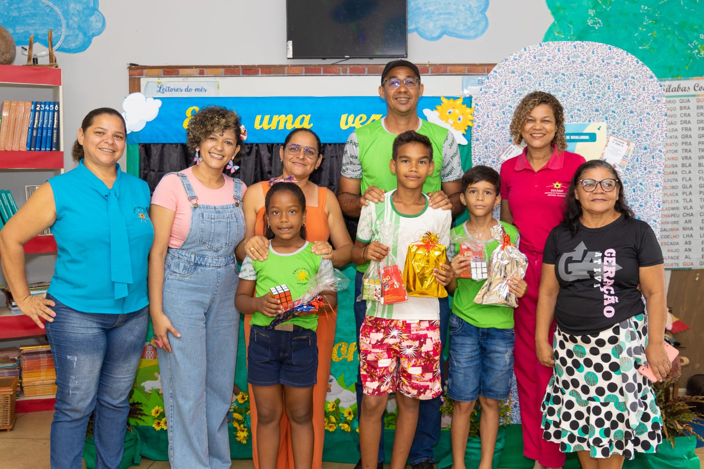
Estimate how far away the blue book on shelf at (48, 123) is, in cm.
416.0
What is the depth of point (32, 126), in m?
4.12
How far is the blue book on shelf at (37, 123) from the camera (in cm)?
413.3
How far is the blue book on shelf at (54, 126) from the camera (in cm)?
418.8
